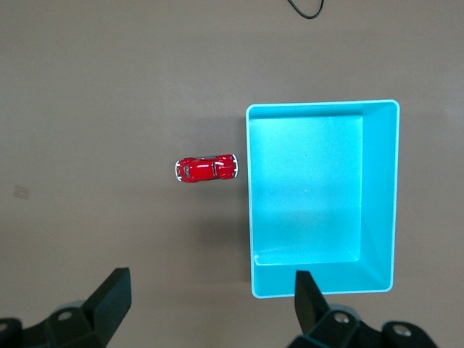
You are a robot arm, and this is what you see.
**Is the glossy red toy narrow enough to fit in the gripper, which opens to 9.2 centimeters? Format: JSON**
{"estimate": true}

**Left or right: which way does the box at (322,159) travel to reach the glossy red toy in this shot? Format: JSON**
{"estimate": "left"}

